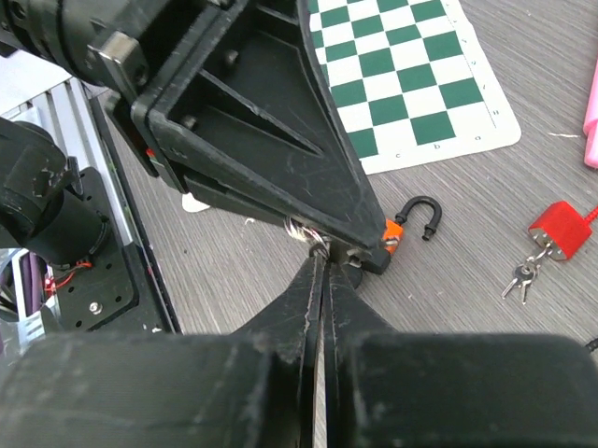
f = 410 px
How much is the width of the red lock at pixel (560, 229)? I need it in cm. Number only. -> 3.5
